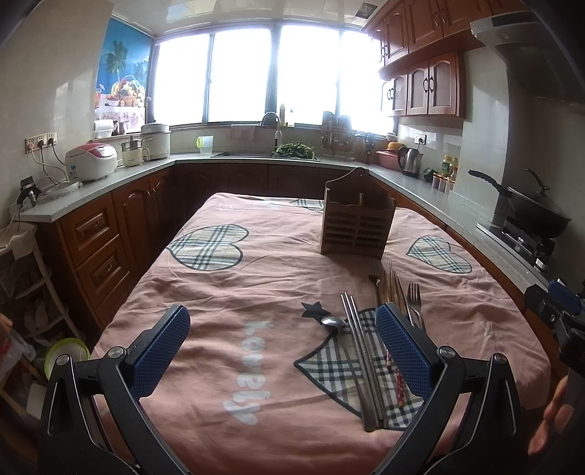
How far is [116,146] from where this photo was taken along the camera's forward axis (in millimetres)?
1209

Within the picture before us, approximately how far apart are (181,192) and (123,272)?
795mm

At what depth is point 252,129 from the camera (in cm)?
185.8

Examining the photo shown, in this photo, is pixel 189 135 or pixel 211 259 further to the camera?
pixel 189 135

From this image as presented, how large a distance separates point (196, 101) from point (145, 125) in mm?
777

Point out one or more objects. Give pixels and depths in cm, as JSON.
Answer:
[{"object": "bench", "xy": [256, 292], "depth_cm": 34.4}]

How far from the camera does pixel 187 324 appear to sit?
99mm

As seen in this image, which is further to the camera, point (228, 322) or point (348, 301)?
point (348, 301)

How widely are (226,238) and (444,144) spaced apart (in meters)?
1.657

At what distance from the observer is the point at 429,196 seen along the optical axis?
89.3cm

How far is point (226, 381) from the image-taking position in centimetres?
20.7

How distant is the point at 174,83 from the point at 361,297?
2.628 m

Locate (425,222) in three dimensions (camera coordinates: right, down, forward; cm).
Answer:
(51.6, -6.3, 69.1)

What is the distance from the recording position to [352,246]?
46.9cm

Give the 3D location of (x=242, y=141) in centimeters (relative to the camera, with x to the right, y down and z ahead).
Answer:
(-35.9, -89.4, 190.9)

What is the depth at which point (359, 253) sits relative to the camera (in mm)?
474

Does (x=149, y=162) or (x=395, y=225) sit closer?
(x=395, y=225)

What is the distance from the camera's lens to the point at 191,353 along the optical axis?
9.22 inches
